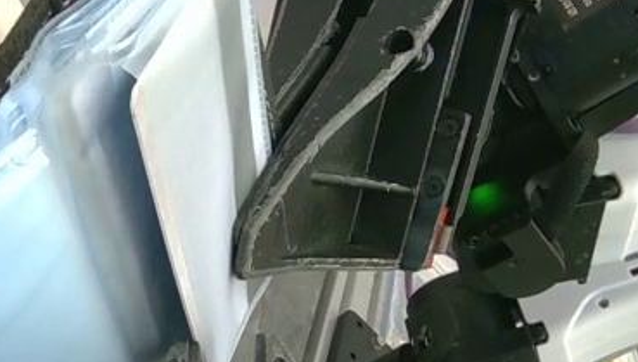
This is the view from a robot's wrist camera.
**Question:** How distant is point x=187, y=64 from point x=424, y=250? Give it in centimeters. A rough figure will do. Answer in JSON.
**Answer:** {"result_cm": 11}

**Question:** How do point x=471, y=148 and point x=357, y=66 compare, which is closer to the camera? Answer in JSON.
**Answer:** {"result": "point x=357, y=66"}

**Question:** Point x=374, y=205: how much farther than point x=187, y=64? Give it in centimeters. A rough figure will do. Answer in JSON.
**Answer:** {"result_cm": 9}

